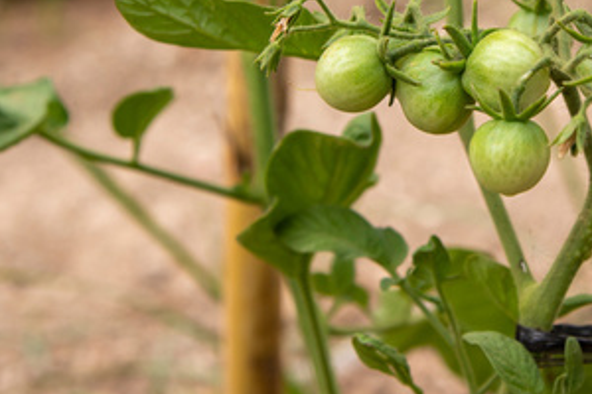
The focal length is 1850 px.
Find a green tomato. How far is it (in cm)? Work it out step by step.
Location: (510, 156)
Endpoints: (470, 164), (549, 148)
Apparent span = sqrt((549 - 470)**2 + (164 - 148)**2) = 81 px
True span ~ 2.3 cm
Depth = focal length * true span / apparent span = 1850 * 2.3 / 81 = 52.5 cm
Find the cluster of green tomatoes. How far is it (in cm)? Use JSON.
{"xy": [494, 85], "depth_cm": 52.3}
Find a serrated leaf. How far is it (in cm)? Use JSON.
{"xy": [208, 18], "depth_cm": 55.5}
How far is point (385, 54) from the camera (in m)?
0.534
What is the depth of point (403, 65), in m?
0.544
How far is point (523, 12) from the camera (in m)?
0.576
